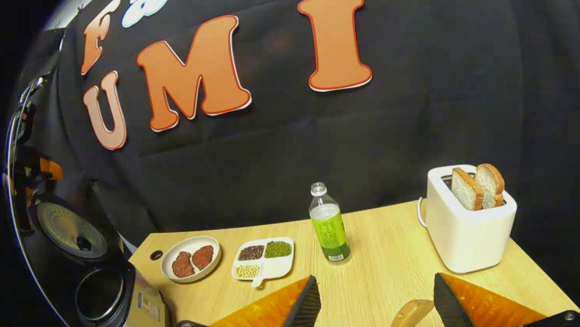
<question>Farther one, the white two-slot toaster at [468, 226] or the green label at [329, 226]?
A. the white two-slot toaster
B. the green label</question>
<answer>B. the green label</answer>
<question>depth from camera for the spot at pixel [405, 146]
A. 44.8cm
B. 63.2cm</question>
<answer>B. 63.2cm</answer>
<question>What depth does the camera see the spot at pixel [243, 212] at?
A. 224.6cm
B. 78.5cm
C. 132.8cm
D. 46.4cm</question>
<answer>B. 78.5cm</answer>
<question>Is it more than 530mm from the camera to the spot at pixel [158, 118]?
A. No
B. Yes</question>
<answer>B. Yes</answer>
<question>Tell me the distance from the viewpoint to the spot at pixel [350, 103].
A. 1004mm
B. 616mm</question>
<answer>B. 616mm</answer>
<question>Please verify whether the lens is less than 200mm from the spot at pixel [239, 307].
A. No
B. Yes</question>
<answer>A. No</answer>
